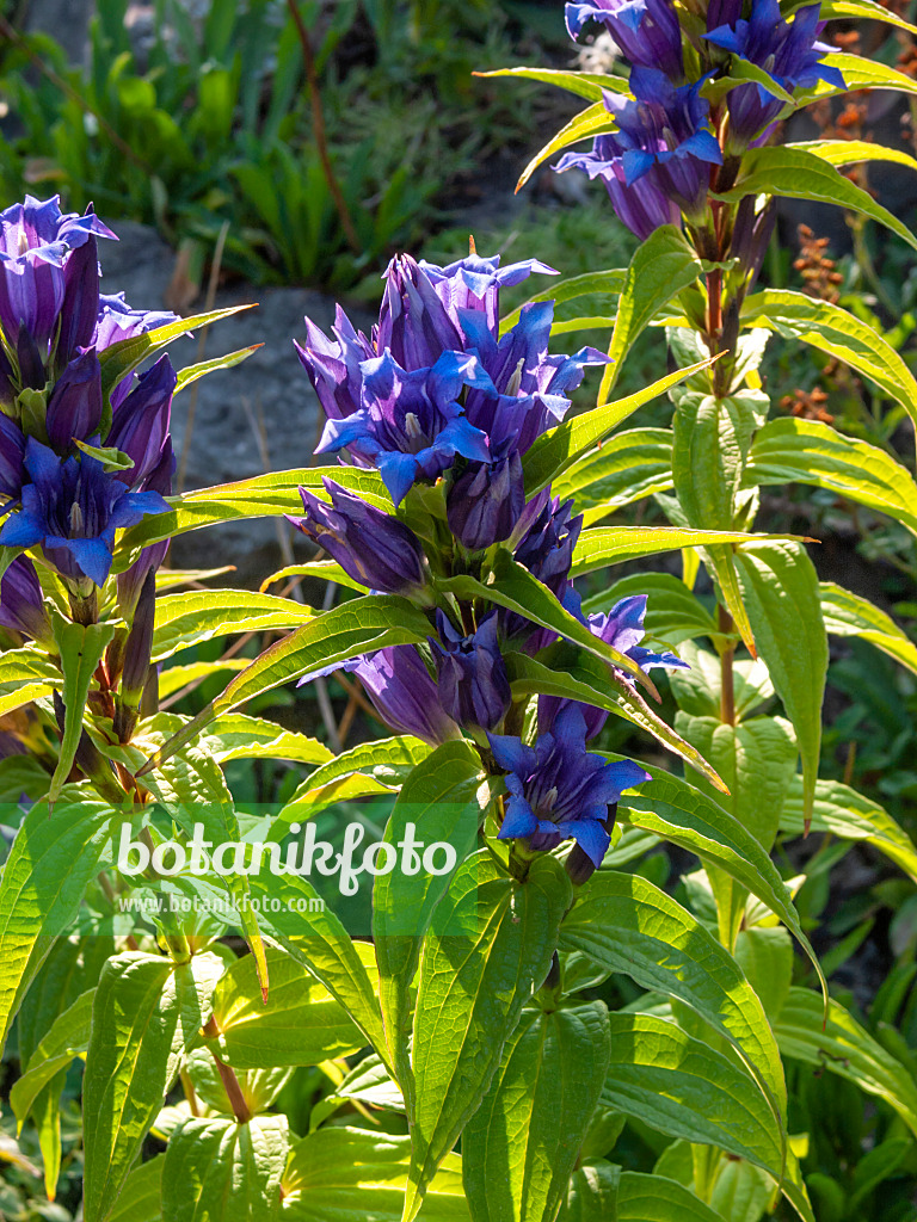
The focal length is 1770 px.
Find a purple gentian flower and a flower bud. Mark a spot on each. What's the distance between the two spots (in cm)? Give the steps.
Purple gentian flower: at (411, 419), depth: about 42.1 cm
Flower bud: at (364, 541), depth: about 43.1 cm
Gap in the image plane: about 3.1 cm
Depth gap = 43.1 - 42.1 = 1.0 cm
Distance = sqrt(gap in the image plane^2 + depth gap^2) = sqrt(3.1^2 + 1.0^2) = 3.3 cm
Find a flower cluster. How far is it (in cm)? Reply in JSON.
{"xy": [457, 526], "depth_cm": 43.2}
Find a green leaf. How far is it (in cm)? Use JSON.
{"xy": [420, 888], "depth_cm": 43.9}
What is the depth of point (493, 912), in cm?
45.4
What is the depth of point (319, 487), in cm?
45.4
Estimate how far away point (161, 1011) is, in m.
0.51
